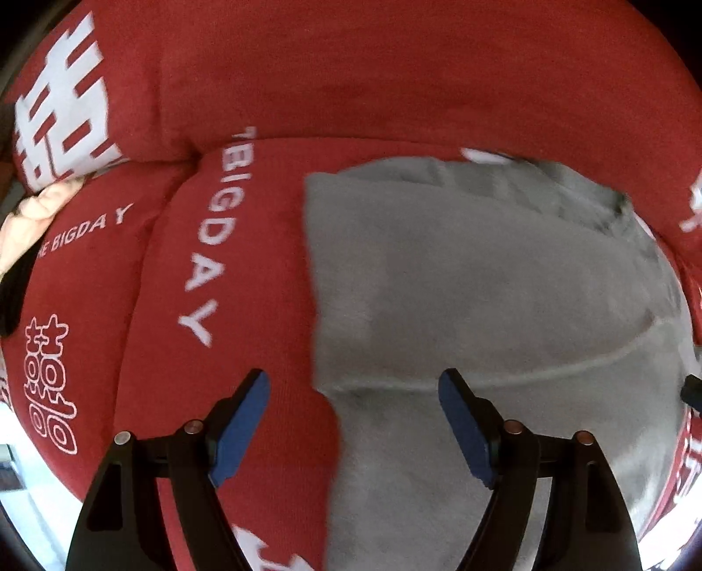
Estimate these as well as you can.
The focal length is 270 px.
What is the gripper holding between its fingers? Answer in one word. Nothing
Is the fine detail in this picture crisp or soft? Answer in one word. Soft
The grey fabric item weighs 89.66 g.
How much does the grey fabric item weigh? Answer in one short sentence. The grey fabric item weighs 89.66 g.
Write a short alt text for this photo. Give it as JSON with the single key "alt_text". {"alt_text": "A grey piece of fabric lying on red cushions printed with white lettering, with black gripper fingers in the foreground"}
Using depth, how far is the small grey garment @ (482, 298) from the red backrest @ (394, 74)? Tell me briefly. That's roughly 15.9 cm.
